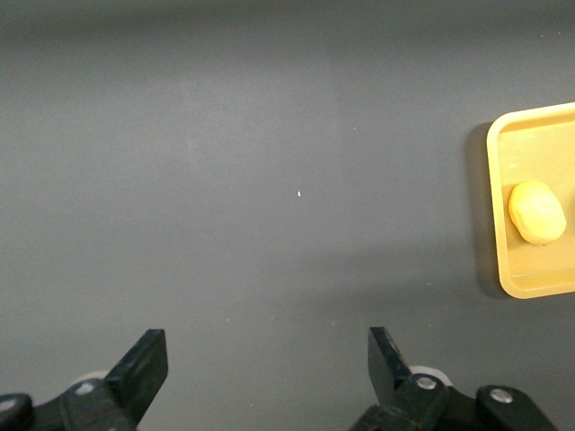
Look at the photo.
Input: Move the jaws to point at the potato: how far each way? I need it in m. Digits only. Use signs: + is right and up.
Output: [+0.326, +0.048]
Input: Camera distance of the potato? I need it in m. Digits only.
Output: 0.441
